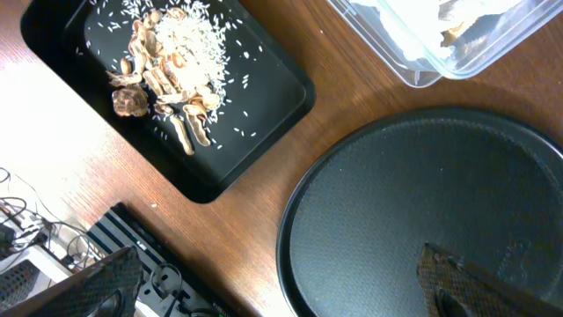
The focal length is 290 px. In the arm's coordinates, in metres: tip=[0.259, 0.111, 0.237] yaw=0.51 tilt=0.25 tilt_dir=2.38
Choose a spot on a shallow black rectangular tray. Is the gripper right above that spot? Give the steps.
Shallow black rectangular tray: at (59, 22)
Where the gripper would land: (297, 142)
Error right in the image ≈ -0.269 m
Error up in the image ≈ 0.131 m
Image right, in the arm's axes = (cos(yaw), sin(yaw)) = (cos(0.51), sin(0.51)) = (0.873, 0.488)
Image up, in the arm's axes = (-sin(yaw), cos(yaw)) = (-0.488, 0.873)
Move = error right × image right + error up × image up = -0.269 × (0.873, 0.488) + 0.131 × (-0.488, 0.873) = (-0.299, -0.017) m
Goal = tip + move = (0.259, 0.111) + (-0.299, -0.017) = (-0.040, 0.094) m
Length of the move = √((-0.299)² + (-0.017)²) = 0.299 m
Lined up (within 0.02 m)? 0.299 ≥ 0.02, so no
